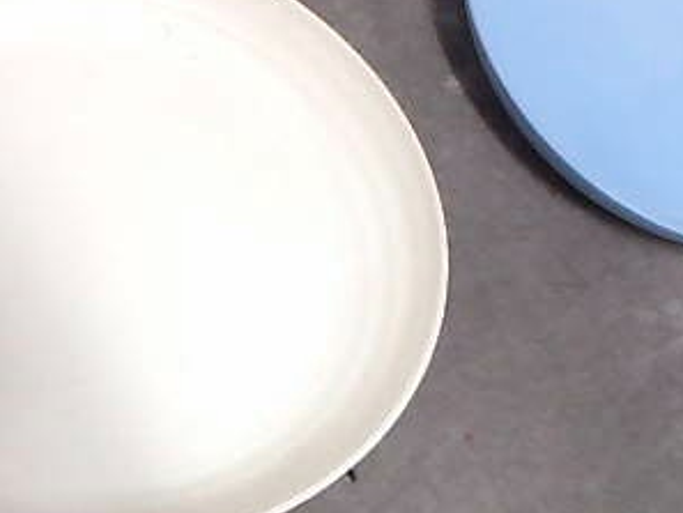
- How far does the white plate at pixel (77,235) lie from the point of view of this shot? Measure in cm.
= 33.1
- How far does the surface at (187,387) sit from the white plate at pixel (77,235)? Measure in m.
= 0.058
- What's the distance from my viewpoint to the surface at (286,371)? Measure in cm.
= 33.0
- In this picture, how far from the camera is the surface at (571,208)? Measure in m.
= 0.395
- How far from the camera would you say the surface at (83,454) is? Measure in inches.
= 11.8
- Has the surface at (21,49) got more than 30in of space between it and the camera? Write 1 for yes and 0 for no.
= 0
